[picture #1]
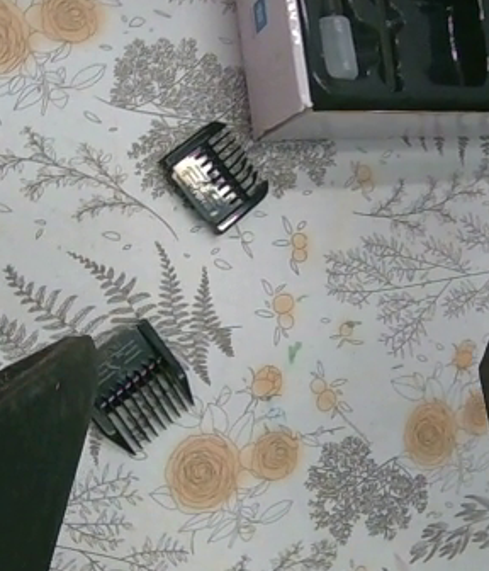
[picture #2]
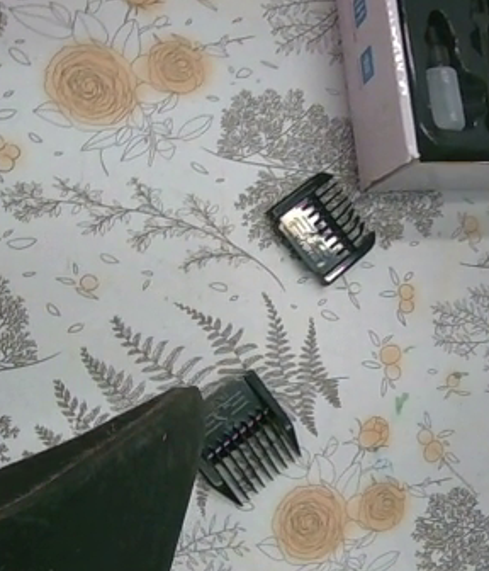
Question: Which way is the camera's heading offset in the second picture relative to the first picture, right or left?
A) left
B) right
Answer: A

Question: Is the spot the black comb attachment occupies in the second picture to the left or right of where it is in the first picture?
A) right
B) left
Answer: A

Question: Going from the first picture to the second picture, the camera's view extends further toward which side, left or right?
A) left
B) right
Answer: A

